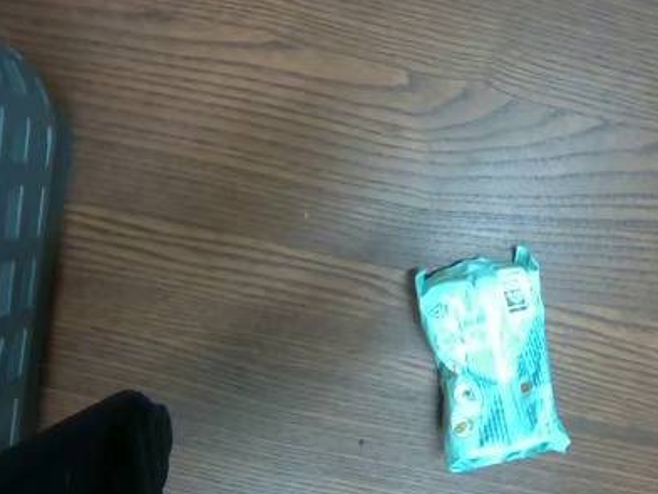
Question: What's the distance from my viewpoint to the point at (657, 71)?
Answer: about 32.2 centimeters

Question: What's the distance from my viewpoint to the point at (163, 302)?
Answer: about 34.8 centimeters

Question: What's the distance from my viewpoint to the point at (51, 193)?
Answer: about 32.5 centimeters

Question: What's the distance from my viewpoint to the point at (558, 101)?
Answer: about 32.7 centimeters

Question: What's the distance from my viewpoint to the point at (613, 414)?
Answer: about 33.2 centimeters

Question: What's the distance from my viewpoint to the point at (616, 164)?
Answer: about 32.6 centimeters

